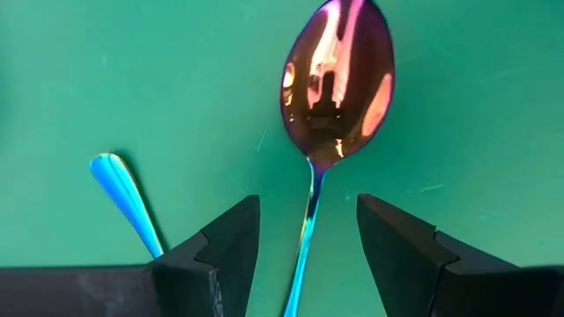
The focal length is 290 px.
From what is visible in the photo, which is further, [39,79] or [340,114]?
[39,79]

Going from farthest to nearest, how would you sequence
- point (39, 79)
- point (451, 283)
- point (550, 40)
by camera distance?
point (39, 79)
point (550, 40)
point (451, 283)

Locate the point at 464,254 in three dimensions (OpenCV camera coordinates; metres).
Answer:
(0.041, 0.021, 0.064)

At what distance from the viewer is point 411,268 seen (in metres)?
0.07

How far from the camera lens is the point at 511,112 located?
0.394ft

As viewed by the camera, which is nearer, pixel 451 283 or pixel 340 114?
pixel 451 283

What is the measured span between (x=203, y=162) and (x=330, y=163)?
63 millimetres

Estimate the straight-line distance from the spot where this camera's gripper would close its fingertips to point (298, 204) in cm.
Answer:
3.2

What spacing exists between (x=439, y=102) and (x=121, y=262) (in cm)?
18.5

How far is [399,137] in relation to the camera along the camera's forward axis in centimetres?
12.8

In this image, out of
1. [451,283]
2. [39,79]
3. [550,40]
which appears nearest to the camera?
[451,283]

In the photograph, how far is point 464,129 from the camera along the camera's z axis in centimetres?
12.4

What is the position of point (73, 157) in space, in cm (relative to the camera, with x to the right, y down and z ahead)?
(-11.2, -0.2, 15.0)

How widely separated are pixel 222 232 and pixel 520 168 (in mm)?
131

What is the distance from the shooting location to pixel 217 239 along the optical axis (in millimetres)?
70

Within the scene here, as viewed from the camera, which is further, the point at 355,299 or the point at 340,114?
the point at 355,299

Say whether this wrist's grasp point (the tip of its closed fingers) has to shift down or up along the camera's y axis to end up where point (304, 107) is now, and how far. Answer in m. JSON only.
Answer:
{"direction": "up", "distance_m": 0.041}

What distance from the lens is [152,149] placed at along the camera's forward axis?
0.14m

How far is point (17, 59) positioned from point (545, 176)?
25.5cm

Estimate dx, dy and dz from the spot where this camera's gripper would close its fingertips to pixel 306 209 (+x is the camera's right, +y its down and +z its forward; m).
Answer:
(0.001, 0.004, 0.031)

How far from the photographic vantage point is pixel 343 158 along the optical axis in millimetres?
124

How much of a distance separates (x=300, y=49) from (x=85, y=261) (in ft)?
0.55

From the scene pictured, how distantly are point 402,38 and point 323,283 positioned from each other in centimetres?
12.2

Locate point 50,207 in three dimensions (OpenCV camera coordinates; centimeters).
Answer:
(-13.1, 2.6, 15.9)

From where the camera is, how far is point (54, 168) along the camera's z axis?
0.15 m

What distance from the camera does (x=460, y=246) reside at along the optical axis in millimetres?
68

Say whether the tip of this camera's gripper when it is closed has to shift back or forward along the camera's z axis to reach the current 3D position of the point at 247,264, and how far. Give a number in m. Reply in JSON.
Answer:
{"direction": "back", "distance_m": 0.024}
